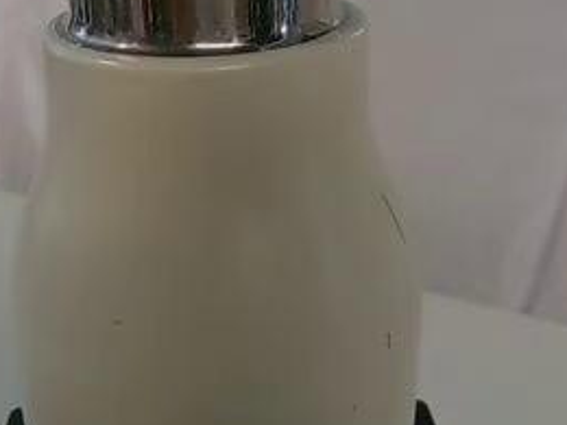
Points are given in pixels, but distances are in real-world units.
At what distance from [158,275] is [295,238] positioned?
0.066ft

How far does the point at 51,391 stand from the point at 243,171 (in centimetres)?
5.1

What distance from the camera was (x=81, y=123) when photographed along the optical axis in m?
0.119

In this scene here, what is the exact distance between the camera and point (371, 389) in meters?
0.138

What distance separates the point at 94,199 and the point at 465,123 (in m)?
0.427

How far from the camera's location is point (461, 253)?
21.93 inches

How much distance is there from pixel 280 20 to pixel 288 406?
5.7 cm

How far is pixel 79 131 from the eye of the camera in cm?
11.9

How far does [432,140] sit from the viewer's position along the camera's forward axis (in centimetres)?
53.6

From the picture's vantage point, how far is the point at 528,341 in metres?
0.488

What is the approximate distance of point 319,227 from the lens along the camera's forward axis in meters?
0.124

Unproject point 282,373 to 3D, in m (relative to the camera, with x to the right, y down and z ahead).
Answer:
(0.000, 0.023, 0.128)

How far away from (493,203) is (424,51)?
4.00 inches

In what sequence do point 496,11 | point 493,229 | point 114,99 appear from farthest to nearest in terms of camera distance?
point 493,229
point 496,11
point 114,99

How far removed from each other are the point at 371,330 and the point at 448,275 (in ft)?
1.454

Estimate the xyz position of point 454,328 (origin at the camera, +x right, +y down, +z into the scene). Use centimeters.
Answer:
(9.4, 6.4, 49.9)

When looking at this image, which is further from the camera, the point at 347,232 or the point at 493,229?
the point at 493,229

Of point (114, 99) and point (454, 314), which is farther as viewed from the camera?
point (454, 314)

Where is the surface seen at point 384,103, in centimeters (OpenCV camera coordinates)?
(6.2, -6.8, 54.0)

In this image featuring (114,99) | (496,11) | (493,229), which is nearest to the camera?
(114,99)

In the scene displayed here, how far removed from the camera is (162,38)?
11.2cm

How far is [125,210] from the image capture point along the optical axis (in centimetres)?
11.9
